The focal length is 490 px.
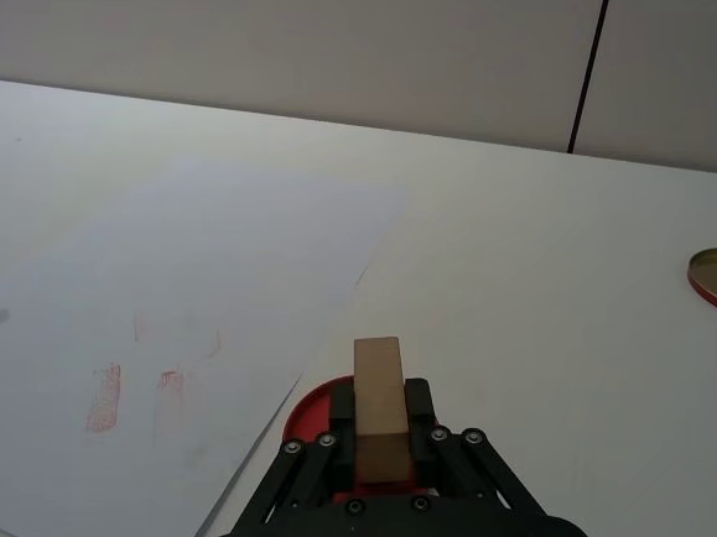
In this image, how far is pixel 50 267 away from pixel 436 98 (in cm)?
33.9

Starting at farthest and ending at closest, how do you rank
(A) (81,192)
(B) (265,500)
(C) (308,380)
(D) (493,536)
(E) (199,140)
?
(E) (199,140) > (A) (81,192) > (C) (308,380) > (B) (265,500) > (D) (493,536)

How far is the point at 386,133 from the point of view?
1.530 ft

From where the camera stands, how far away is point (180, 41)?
0.51 m

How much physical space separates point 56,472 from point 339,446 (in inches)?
5.28

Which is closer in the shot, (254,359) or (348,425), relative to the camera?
(348,425)

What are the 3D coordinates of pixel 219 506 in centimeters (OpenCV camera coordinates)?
(-5.4, 9.3, 19.0)

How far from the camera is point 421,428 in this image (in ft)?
0.51

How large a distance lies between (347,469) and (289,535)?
0.04m

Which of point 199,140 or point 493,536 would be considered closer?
point 493,536

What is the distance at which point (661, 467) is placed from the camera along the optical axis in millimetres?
200

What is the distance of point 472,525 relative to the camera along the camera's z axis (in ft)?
0.34

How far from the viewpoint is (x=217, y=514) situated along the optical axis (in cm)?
18.8

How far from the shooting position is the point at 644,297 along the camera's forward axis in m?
0.28

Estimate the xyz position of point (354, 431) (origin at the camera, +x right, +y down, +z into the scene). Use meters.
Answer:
(-0.001, 0.053, 0.157)

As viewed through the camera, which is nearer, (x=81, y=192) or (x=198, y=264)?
(x=198, y=264)

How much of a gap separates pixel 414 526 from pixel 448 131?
408 mm

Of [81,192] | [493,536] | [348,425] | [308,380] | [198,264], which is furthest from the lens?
[81,192]

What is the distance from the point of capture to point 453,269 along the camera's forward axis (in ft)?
1.00

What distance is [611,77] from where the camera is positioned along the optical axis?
0.39 m

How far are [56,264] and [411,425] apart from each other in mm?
272

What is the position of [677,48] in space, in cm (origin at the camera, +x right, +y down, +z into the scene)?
(23.9, -16.5, 35.9)

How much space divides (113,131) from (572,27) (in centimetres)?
42.5
